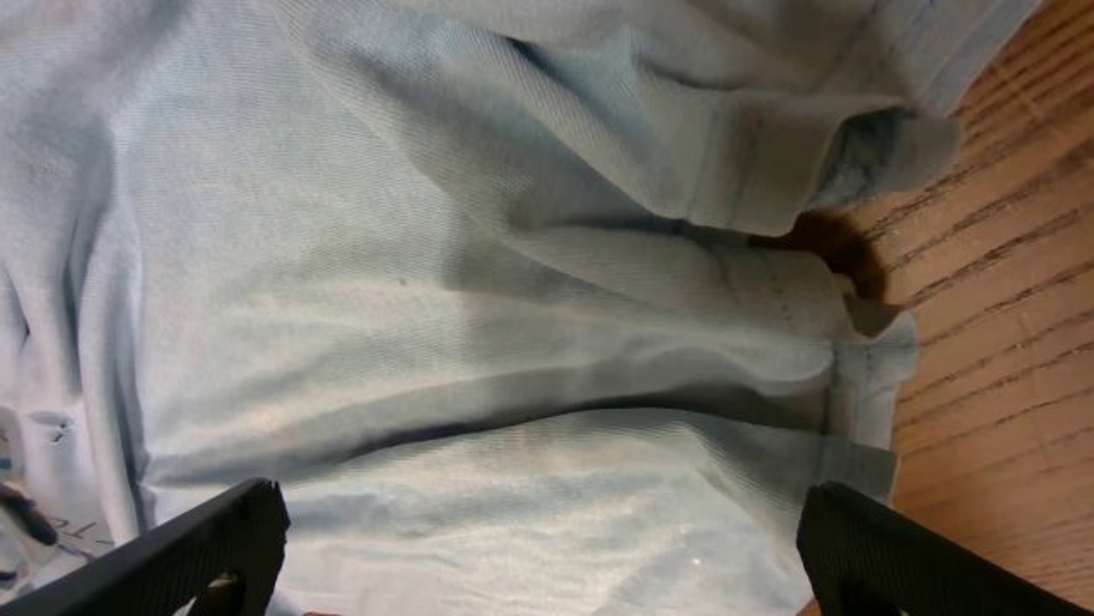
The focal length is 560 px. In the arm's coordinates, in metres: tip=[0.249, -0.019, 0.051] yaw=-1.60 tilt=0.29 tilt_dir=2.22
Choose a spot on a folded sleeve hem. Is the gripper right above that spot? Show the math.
Folded sleeve hem: at (770, 171)
Going straight down, the gripper lands at: (590, 331)
Offset right in the picture ≈ 0.033 m
Offset up in the picture ≈ 0.046 m
Picture right, in the arm's axes = (cos(yaw), sin(yaw)) = (cos(-1.60), sin(-1.60)) = (-0.029, -1.000)
Picture up, in the arm's axes = (-sin(yaw), cos(yaw)) = (1.000, -0.029)
Move = offset right × picture right + offset up × picture up = 0.033 × (-0.029, -1.000) + 0.046 × (1.000, -0.029) = (0.045, -0.034) m
New position = tip + move = (0.249, -0.019) + (0.045, -0.034) = (0.294, -0.053) m
Length of the move = √(0.045² + (-0.034)²) = 0.056 m
Lined up (within 0.02 m)? 0.056 ≥ 0.02, so no
